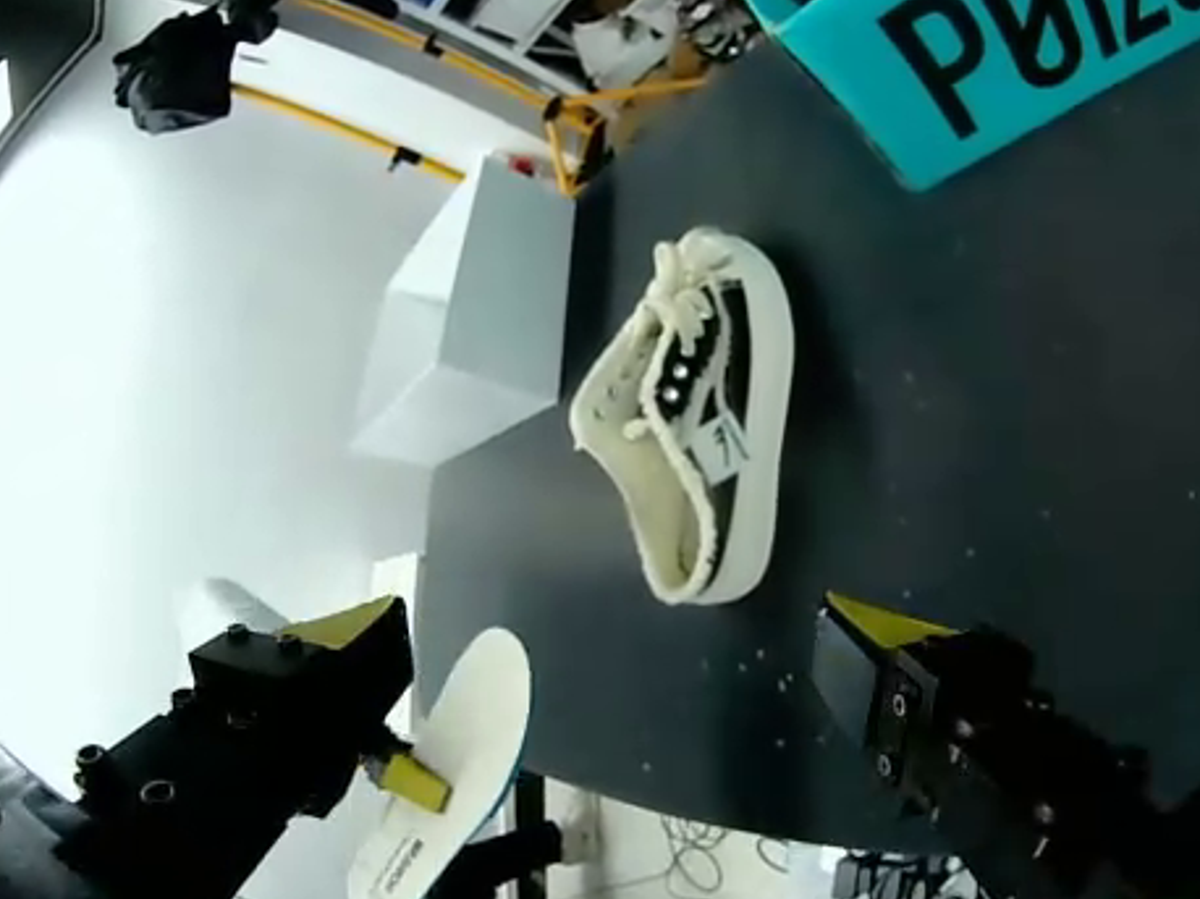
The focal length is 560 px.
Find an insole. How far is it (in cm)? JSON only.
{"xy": [410, 808], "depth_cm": 26.3}
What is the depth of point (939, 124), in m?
0.25
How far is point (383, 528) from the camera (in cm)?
156.8
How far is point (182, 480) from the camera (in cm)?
121.5
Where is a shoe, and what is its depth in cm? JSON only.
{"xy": [693, 431], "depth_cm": 31.5}
